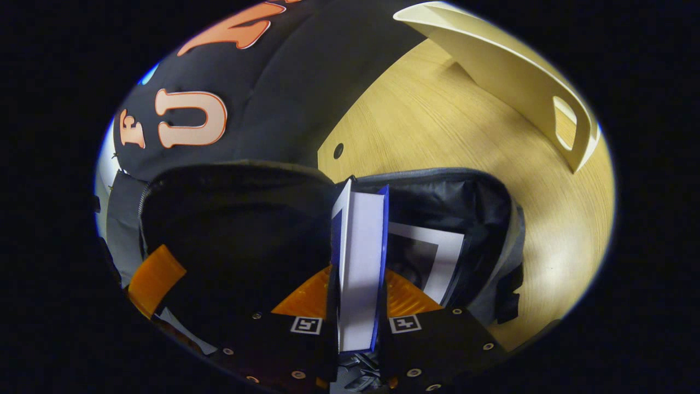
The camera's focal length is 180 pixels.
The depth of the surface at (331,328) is 60 millimeters.
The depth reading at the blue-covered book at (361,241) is 119 millimeters.
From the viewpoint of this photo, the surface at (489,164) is 162 millimeters away.
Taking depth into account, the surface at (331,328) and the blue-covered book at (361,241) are 71 millimeters apart.
